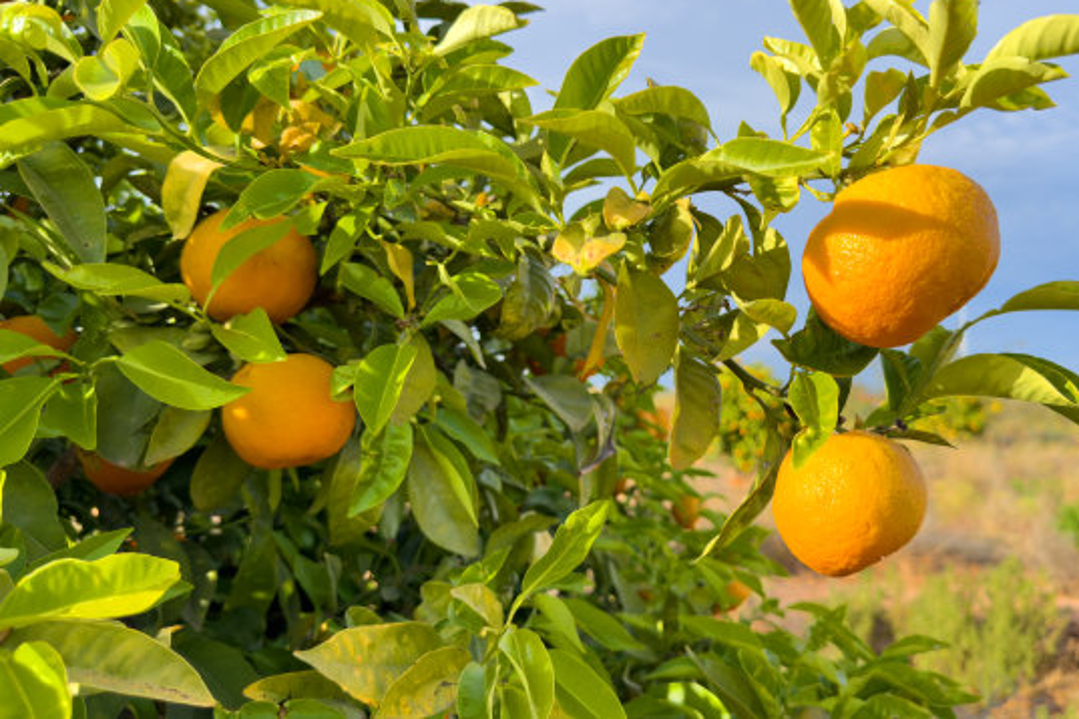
How far should the jaws open to grab the orange at column 901, row 254? Tell me briefly. -> The orange at column 901, row 254: about 0.079 m.
I want to know how far the orange at column 901, row 254 is from the camera. Tell me briefly. -> Approximately 0.566 m.
How far back from the lens is the leaf at column 121, row 661? Tell me briefly. -> I'd estimate 0.509 m.
